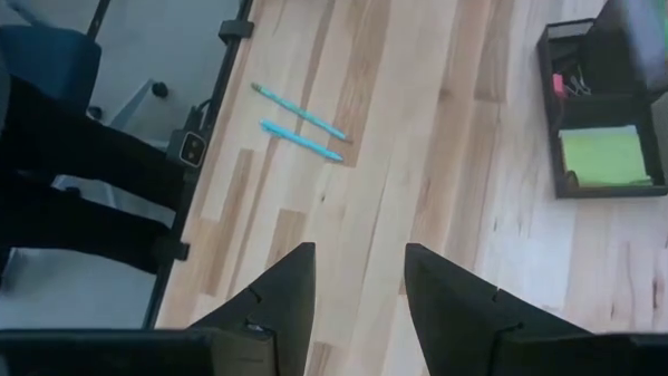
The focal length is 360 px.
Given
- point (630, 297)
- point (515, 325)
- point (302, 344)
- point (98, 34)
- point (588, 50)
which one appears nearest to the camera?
point (515, 325)

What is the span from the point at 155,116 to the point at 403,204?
156.1 centimetres

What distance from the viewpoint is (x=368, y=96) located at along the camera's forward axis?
0.508 metres

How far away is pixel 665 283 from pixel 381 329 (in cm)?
30.1

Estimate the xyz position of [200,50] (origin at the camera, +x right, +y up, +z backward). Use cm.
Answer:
(-63.2, 64.7, -169.3)

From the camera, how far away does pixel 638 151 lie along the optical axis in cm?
41.0

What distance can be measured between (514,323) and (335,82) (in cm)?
49.7

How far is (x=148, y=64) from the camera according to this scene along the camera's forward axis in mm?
1754

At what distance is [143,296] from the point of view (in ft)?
4.755

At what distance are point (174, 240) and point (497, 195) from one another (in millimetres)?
441

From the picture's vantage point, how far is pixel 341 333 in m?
0.442

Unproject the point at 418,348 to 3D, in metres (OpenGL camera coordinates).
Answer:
(0.099, -0.188, -0.419)

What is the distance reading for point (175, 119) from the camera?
163.6 cm

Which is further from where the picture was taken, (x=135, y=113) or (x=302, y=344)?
(x=135, y=113)

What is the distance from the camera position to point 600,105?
15.75 inches

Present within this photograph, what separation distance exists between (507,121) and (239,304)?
0.468 meters

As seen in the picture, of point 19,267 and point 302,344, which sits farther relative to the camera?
point 19,267

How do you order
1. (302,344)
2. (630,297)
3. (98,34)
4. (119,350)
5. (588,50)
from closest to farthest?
(119,350)
(302,344)
(630,297)
(588,50)
(98,34)

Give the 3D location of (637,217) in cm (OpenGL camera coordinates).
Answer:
(33.3, -3.2, -40.0)

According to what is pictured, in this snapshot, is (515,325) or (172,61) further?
(172,61)

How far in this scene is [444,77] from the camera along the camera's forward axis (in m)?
0.489

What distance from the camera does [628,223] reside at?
1.315 feet

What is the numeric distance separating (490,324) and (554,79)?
45.1 centimetres
